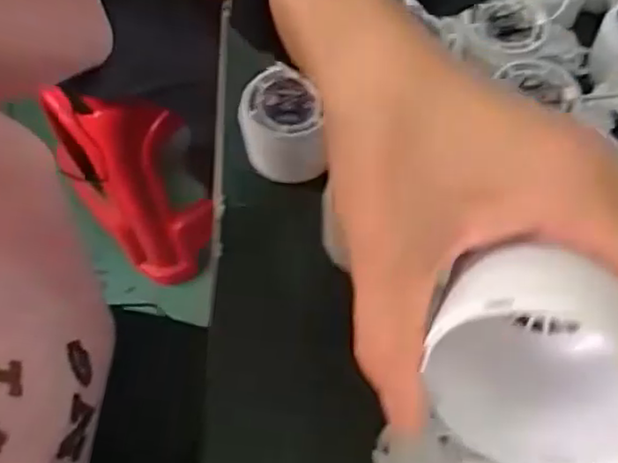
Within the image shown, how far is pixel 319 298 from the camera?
43.4cm

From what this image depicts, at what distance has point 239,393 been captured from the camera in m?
0.447

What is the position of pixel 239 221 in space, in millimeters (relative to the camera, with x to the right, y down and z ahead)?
(-45, -7, 424)

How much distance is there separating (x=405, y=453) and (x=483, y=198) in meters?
0.207

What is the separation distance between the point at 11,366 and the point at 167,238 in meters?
0.844

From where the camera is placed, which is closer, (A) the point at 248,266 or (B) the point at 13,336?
(B) the point at 13,336

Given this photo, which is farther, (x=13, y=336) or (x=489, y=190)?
(x=13, y=336)

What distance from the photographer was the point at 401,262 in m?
0.173

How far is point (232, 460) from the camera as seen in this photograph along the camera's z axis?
0.441 metres

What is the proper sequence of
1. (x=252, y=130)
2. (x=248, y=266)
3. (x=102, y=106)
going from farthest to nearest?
(x=102, y=106)
(x=248, y=266)
(x=252, y=130)

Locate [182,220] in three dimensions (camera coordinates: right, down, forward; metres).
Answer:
(-0.207, -0.018, 1.071)

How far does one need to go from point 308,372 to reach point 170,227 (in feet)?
2.209

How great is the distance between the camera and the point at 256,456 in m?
0.440

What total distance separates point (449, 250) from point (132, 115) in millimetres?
774

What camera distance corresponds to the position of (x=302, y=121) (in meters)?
0.383

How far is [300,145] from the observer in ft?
1.239

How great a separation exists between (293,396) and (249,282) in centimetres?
8.4

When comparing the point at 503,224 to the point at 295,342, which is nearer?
the point at 503,224

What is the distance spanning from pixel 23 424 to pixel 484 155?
7.88 inches

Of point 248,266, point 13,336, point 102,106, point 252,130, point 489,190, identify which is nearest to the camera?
point 489,190

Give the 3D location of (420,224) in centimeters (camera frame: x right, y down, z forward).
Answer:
(3.0, -0.2, 17.0)

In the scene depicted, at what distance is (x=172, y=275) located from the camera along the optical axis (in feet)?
3.825

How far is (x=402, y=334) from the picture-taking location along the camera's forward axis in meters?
0.177
